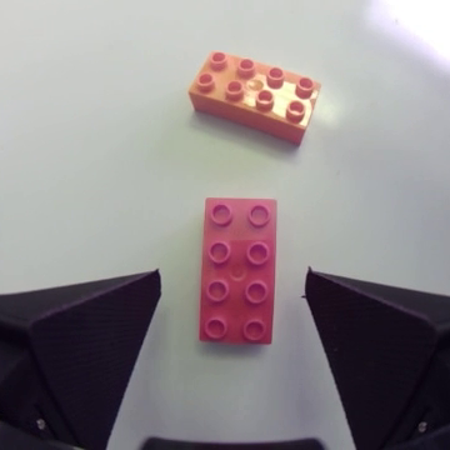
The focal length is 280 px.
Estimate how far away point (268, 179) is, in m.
0.14
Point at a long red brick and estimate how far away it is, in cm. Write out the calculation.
Pixel: (240, 268)
Endpoints: (235, 343), (240, 199)
Span in the image = √((240 - 235)² + (343 - 199)²) = 144 px
True span ≈ 6.2 cm
Distance from the camera = focal length · true span / span in the image = 280 · 6.2 / 144 = 12.1 cm
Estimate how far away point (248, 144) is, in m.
0.15
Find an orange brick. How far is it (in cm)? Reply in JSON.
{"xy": [253, 98], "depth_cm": 13.3}
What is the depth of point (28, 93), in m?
0.18
